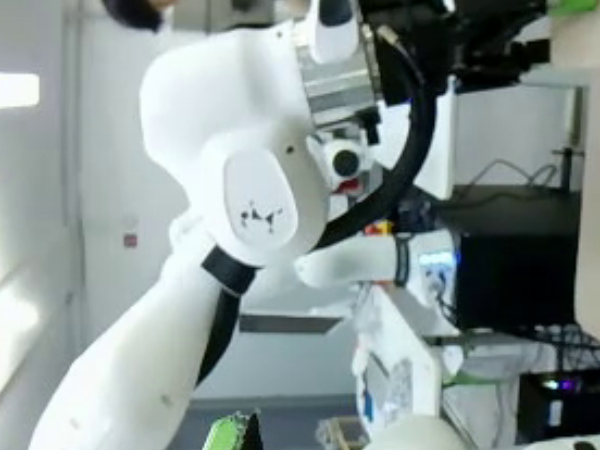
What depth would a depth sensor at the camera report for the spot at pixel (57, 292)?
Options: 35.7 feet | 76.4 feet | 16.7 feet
16.7 feet
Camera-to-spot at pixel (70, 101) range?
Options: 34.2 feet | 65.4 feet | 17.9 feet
17.9 feet
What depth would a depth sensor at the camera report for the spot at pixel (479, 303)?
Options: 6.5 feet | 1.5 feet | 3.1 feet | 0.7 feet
6.5 feet
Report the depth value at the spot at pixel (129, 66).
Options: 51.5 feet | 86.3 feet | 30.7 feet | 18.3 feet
18.3 feet
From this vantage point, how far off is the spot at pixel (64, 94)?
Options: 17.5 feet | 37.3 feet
17.5 feet
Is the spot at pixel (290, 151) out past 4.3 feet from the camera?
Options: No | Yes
No
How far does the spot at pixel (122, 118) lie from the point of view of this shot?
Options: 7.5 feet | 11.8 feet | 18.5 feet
18.5 feet
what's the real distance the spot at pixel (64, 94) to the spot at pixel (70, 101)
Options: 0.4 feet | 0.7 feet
0.4 feet
